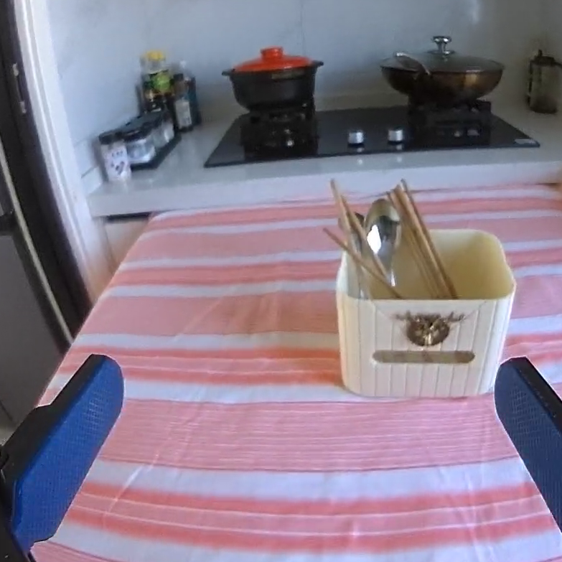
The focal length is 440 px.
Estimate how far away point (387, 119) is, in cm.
115.6
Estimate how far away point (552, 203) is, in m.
0.764
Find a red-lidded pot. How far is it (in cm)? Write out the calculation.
Location: (276, 80)
Endpoints: (232, 83), (316, 71)
Size in pixels = sqrt((316 - 232)**2 + (83 - 71)**2) = 85 px
True size ~ 20.5 cm
Distance from the camera = focal length * true size / size in pixels = 440 * 20.5 / 85 = 106.1 cm
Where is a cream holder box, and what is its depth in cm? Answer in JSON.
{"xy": [416, 346], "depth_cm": 38.3}
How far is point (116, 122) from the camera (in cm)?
103.0
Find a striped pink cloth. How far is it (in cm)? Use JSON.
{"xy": [245, 494], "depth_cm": 33.3}
